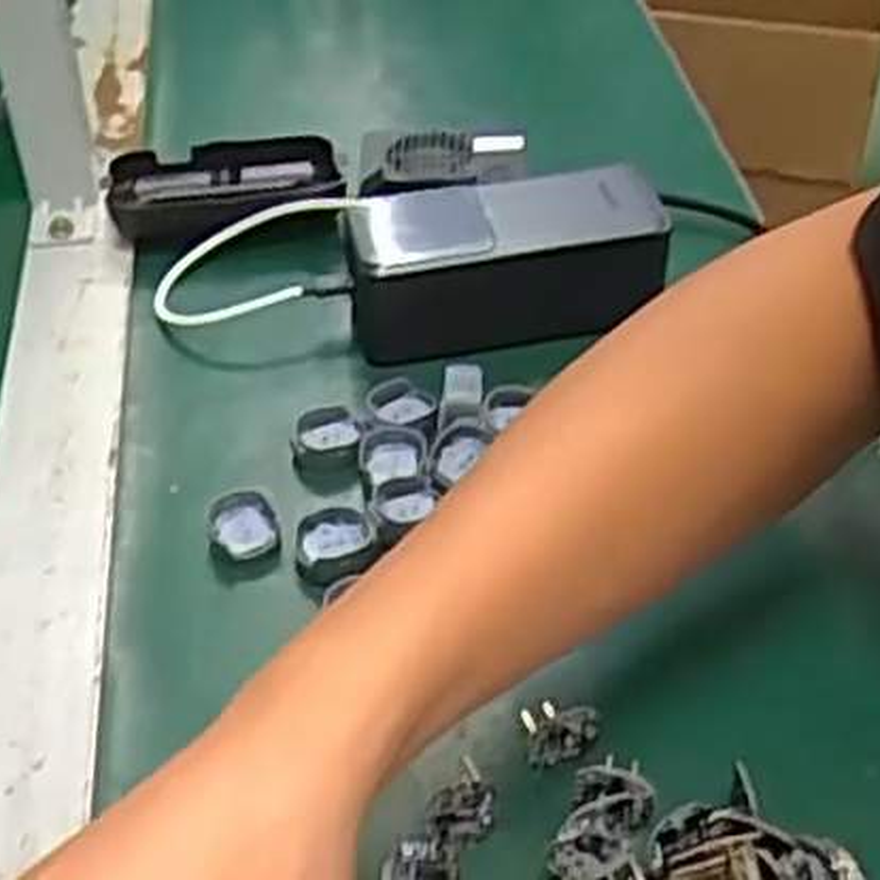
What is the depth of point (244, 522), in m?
0.476
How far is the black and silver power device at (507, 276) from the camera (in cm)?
56.1
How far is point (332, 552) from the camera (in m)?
0.467
